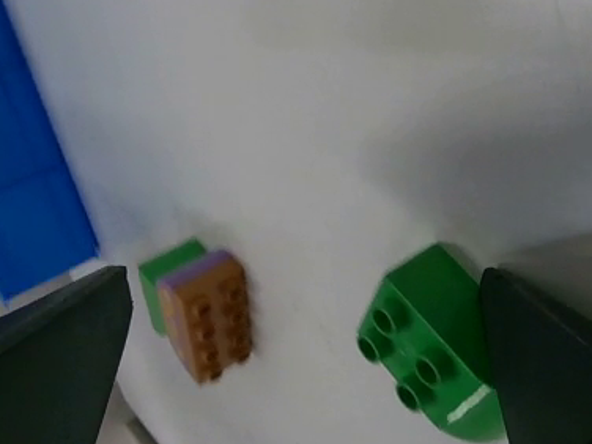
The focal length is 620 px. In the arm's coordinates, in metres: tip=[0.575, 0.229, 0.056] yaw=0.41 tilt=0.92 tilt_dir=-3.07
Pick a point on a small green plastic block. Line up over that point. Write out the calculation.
Small green plastic block: pixel (421, 328)
Spot straight below the gripper: (398, 232)
Error right in the picture ≈ 0.025 m
Error up in the picture ≈ -0.005 m
Picture right, in the arm's axes = (cos(yaw), sin(yaw)) = (cos(0.41), sin(0.41)) = (0.917, 0.399)
Picture up, in the arm's axes = (-sin(yaw), cos(yaw)) = (-0.399, 0.917)
Move = error right × picture right + error up × picture up = 0.025 × (0.917, 0.399) + (-0.005) × (-0.399, 0.917) = (0.025, 0.005) m
New position = tip + move = (0.575, 0.229) + (0.025, 0.005) = (0.600, 0.234) m
Length of the move = √(0.025² + 0.005²) = 0.025 m
Already lined up (within 0.02 m)? 0.025 ≥ 0.02, so no
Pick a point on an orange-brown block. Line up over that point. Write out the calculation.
Orange-brown block: pixel (205, 296)
Spot straight below the gripper: (398, 232)
Error right in the picture ≈ -0.097 m
Error up in the picture ≈ -0.085 m
Picture right, in the arm's axes = (cos(yaw), sin(yaw)) = (cos(0.41), sin(0.41)) = (0.917, 0.399)
Picture up, in the arm's axes = (-sin(yaw), cos(yaw)) = (-0.399, 0.917)
Move = error right × picture right + error up × picture up = -0.097 × (0.917, 0.399) + (-0.085) × (-0.399, 0.917) = (-0.055, -0.117) m
New position = tip + move = (0.575, 0.229) + (-0.055, -0.117) = (0.520, 0.112) m
Length of the move = √((-0.055)² + (-0.117)²) = 0.129 m
Already lined up (within 0.02 m)? 0.129 ≥ 0.02, so no
